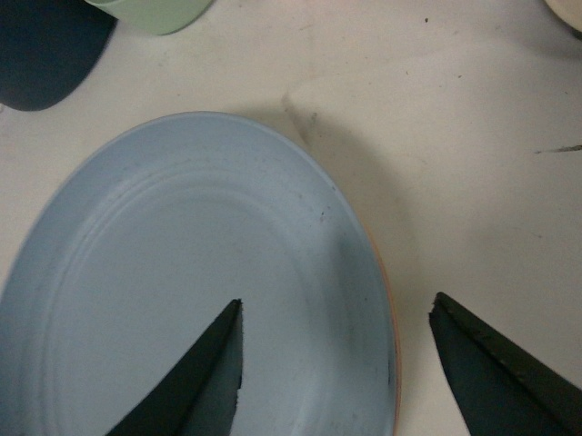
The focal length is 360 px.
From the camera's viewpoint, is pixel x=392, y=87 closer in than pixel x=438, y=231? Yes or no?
no
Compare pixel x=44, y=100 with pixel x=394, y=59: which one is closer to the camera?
That would be pixel x=394, y=59.
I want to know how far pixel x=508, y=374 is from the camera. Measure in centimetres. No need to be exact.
Pixel x=508, y=374 sits about 7cm away.
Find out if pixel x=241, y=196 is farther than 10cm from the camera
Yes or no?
yes
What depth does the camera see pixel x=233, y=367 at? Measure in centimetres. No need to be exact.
Estimated at 9cm.
